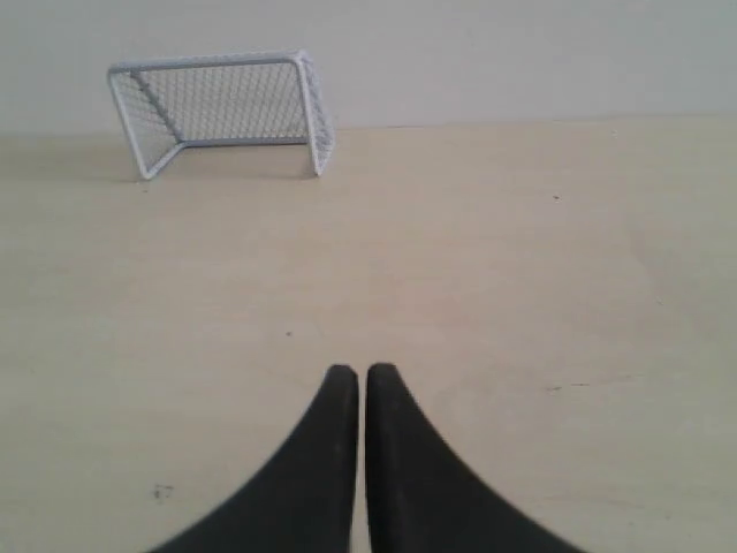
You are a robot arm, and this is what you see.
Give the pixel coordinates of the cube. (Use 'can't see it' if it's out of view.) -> can't see it
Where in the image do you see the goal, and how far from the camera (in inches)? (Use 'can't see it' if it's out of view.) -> (218, 110), 26.4 inches
